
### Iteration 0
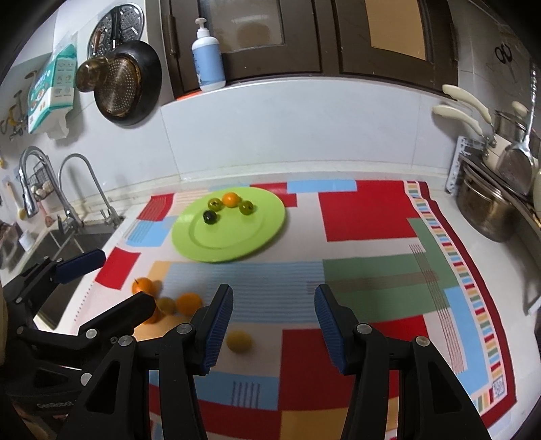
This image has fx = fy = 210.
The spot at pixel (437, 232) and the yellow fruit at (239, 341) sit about 15.4 inches from each other.
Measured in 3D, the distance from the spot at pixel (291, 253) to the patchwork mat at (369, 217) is 6.8 inches.

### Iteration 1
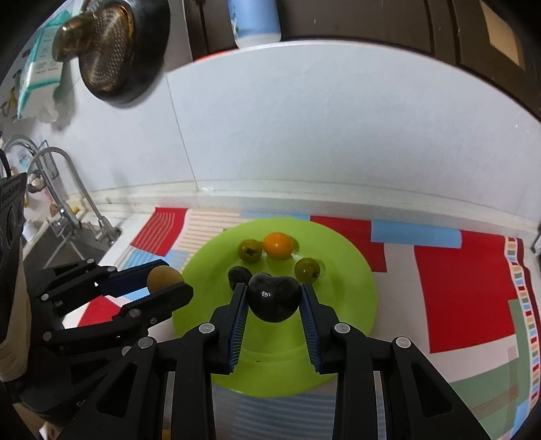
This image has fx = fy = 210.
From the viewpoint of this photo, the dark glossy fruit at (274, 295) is 4.1 inches away.
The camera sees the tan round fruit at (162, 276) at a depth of 5.6 inches.

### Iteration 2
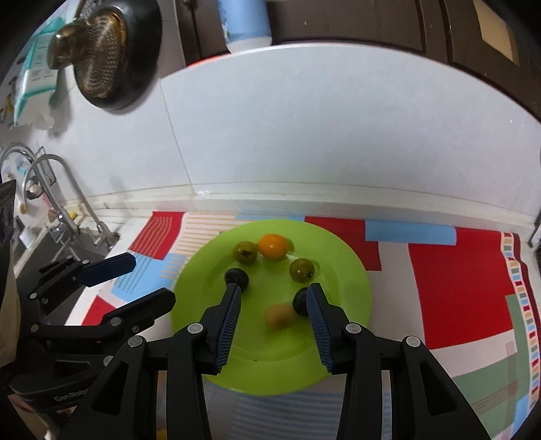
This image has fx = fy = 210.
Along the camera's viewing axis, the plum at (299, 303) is 7.4 inches out.

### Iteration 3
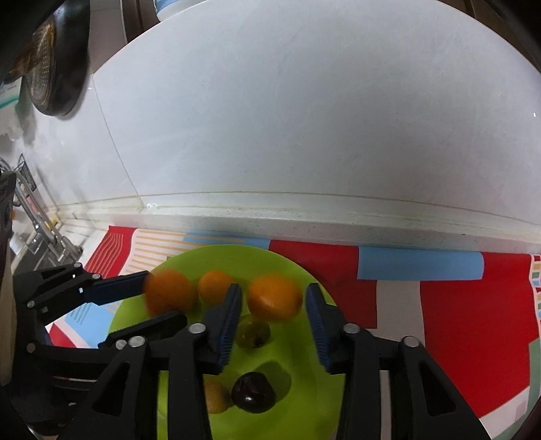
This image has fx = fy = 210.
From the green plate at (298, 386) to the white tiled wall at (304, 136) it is 7.2 inches.
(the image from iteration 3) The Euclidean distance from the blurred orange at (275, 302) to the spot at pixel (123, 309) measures 6.7 inches.
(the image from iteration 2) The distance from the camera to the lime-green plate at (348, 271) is 8.6 inches.
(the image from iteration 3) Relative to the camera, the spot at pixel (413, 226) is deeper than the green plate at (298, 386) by 1.8 inches.
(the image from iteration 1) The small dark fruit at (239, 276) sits 8.5 inches from the camera.
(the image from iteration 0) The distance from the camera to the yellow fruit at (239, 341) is 8.0 inches.
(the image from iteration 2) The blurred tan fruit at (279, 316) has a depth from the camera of 7.2 inches.
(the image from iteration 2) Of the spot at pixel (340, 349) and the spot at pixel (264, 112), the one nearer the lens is the spot at pixel (340, 349).
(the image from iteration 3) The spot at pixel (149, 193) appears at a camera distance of 9.1 inches.
